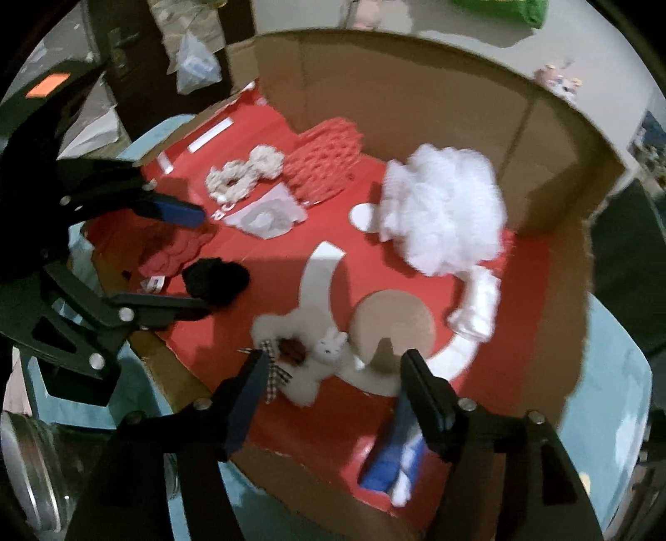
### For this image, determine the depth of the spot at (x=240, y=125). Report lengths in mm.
233 millimetres

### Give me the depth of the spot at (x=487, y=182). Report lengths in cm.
13.5 centimetres

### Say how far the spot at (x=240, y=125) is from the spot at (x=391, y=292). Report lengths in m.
0.246 metres

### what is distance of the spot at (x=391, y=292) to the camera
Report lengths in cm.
16.4 centimetres

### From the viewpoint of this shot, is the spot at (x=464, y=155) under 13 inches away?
Yes

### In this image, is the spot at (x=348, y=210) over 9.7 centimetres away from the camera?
Yes

